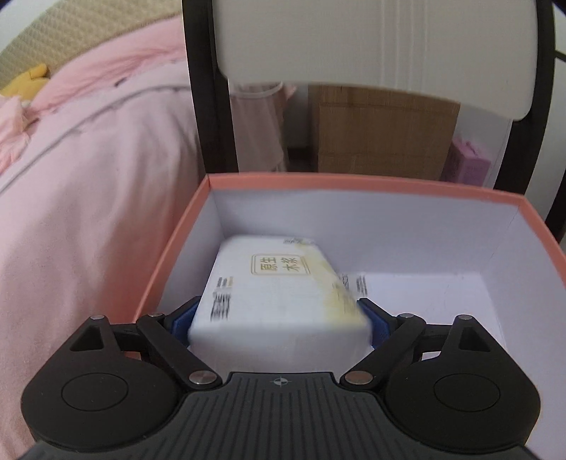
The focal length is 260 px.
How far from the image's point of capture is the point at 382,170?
706 millimetres

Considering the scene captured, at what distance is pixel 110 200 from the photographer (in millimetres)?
144

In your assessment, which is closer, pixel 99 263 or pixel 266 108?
pixel 99 263

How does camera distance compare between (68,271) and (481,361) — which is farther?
(68,271)

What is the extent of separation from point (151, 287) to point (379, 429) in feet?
0.421

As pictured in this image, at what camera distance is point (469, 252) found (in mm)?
226

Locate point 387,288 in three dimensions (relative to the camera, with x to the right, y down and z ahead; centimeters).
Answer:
(10.8, 5.1, 25.0)

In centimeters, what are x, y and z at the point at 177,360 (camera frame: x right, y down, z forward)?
(-3.0, 3.6, 6.7)

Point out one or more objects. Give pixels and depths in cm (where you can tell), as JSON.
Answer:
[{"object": "open pink box", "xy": [354, 186], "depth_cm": 19.8}, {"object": "white tissue pack", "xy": [276, 290]}, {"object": "pink bed", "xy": [88, 170], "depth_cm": 14.4}]

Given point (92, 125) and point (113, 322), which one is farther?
point (92, 125)

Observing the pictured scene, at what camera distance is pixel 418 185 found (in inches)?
7.53

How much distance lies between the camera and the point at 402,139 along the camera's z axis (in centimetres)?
63.1

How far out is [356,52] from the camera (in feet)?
0.530

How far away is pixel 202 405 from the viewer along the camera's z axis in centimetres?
4.9

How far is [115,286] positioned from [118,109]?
0.178 meters

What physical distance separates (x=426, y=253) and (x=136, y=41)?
2.378 feet

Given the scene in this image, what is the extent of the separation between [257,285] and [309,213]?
0.096 m

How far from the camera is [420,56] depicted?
0.498 ft
